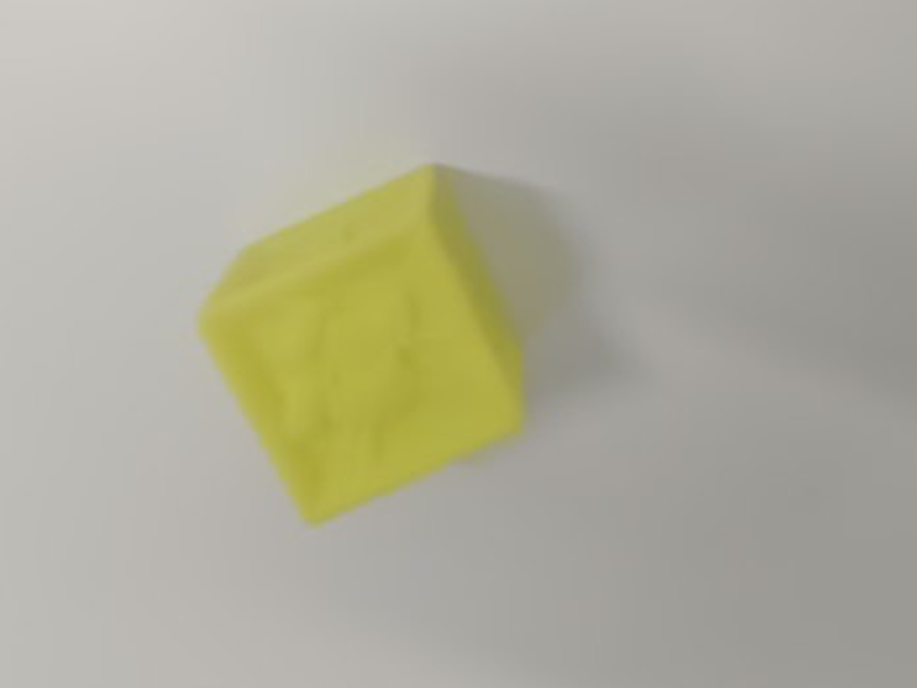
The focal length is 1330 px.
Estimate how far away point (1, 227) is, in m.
0.320
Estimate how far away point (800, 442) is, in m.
0.338
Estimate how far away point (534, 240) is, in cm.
32.4
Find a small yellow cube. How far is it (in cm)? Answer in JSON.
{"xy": [358, 334], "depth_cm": 27.8}
